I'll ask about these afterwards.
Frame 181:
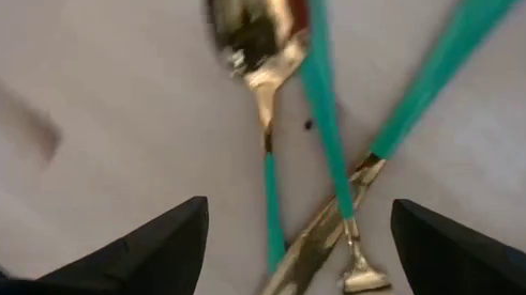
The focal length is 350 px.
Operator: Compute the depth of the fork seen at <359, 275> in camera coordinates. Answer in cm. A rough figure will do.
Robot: About 16 centimetres.
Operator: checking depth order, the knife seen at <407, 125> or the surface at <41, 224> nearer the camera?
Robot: The knife seen at <407, 125>.
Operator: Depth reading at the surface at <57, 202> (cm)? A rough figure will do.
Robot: About 18 centimetres.
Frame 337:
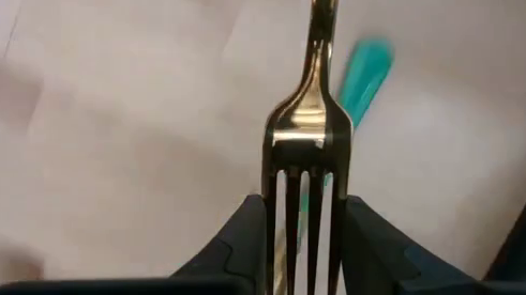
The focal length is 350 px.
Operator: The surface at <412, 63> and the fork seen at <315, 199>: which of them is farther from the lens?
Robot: The surface at <412, 63>.
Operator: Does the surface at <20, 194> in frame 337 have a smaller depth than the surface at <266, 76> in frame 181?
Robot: No.
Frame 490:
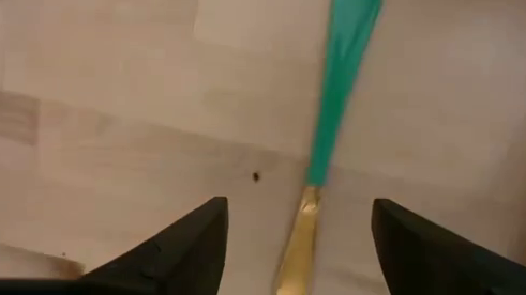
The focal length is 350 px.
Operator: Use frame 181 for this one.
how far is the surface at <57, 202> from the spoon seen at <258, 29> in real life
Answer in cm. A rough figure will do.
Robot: About 13 centimetres.
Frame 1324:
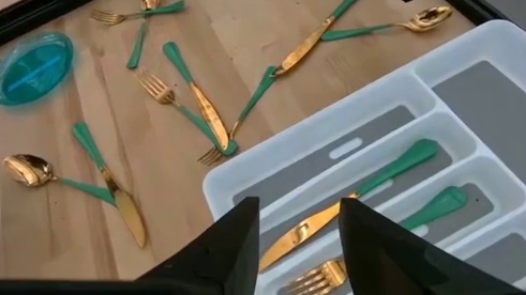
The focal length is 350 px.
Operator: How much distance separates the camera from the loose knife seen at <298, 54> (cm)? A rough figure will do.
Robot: About 48 centimetres.
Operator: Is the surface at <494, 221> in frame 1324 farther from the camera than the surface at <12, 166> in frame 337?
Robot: Yes.
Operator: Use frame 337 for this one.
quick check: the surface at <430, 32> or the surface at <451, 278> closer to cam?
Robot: The surface at <451, 278>.
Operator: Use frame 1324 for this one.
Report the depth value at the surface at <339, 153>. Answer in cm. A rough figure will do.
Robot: About 40 centimetres.
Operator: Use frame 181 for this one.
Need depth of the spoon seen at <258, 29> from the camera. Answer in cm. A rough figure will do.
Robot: About 14 centimetres.
